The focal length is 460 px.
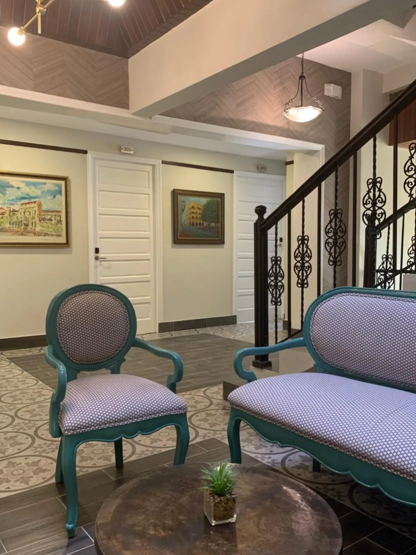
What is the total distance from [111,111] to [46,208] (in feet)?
6.15

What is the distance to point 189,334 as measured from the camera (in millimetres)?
6466

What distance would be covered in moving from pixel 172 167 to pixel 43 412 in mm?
4139

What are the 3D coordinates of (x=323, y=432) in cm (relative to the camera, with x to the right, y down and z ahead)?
(45, 60, 176)

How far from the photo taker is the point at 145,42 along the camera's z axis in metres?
4.04

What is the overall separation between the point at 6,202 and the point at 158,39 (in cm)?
264

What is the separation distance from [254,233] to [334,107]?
2.86 meters

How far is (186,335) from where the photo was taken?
6.42m

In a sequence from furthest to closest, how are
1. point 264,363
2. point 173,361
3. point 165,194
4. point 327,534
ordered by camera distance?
point 165,194 > point 264,363 > point 173,361 > point 327,534

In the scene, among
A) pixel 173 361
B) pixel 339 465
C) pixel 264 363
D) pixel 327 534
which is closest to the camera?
pixel 327 534

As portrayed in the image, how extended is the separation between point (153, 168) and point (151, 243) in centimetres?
103

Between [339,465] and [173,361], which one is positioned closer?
[339,465]

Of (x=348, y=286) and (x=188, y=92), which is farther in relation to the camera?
(x=188, y=92)

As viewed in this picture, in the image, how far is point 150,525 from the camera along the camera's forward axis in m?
1.28

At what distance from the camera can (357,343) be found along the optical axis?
7.48 ft

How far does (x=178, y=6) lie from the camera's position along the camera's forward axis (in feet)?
11.5

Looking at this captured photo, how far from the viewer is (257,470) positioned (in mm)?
1624

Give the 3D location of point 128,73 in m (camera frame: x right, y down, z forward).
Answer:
(-0.74, -1.89, 4.29)

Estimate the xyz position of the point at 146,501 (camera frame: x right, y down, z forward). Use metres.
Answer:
(-0.19, 0.69, 1.41)

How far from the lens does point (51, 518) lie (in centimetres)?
199

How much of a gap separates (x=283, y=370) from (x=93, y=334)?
163 cm

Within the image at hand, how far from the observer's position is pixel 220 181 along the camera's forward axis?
7009 millimetres

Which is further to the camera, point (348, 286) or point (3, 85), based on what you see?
point (3, 85)
